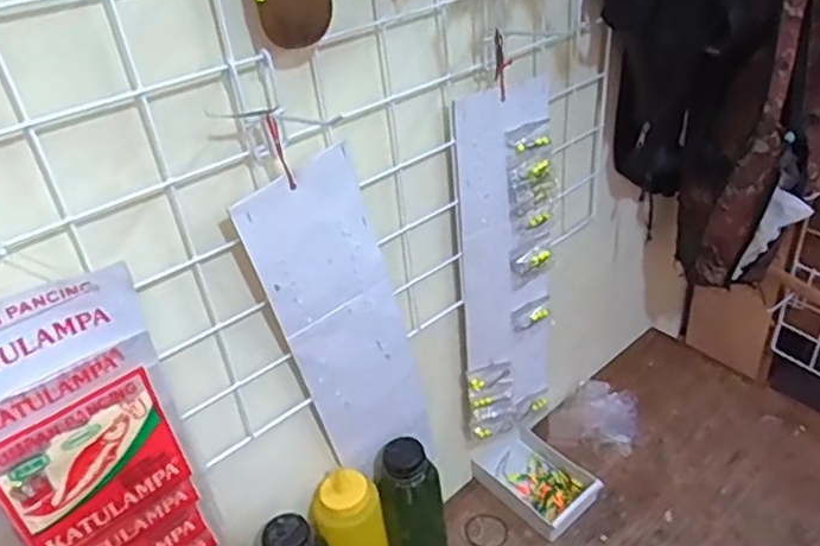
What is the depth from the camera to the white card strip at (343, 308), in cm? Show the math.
Edges: (303, 166), (429, 449)
Real size across the line of sight ≈ 26.4 cm
Apparent size = √((429 − 303)² + (449 − 166)²) = 310 px
Focal length ≈ 710 px
Depth = focal length × real size ÷ apparent size = 710 × 26.4 ÷ 310 = 60.5 cm
